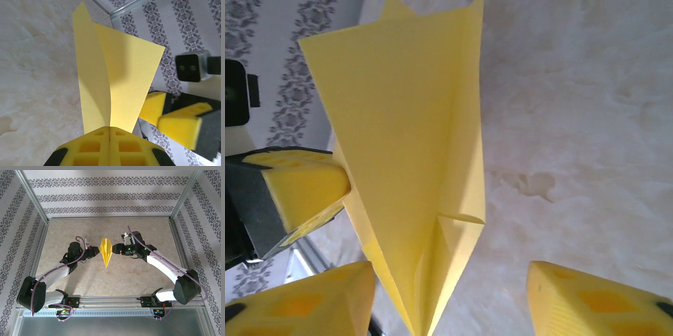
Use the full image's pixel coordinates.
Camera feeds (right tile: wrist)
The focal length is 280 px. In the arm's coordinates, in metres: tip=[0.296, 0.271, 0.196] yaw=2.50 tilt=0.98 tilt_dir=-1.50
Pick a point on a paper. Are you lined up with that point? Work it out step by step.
Paper: at (407, 140)
Going straight down, the gripper lands at: (608, 250)
Gap right in the image ≈ -0.034 m
Gap up in the image ≈ 0.057 m
Image right, in the arm's axes = (cos(yaw), sin(yaw)) = (cos(2.50), sin(2.50)) = (-0.801, 0.598)
Image up, in the arm's axes = (-sin(yaw), cos(yaw)) = (-0.598, -0.801)
Move = gap right · image right + gap up · image up = -0.034 · (-0.801, 0.598) + 0.057 · (-0.598, -0.801) = (-0.007, -0.066) m
New position = tip + move = (0.296, 0.271) + (-0.007, -0.066) = (0.289, 0.205) m
Length of the move = √((-0.007)² + (-0.066)²) = 0.066 m
Lined up (within 0.02 m)? 0.066 ≥ 0.02, so no
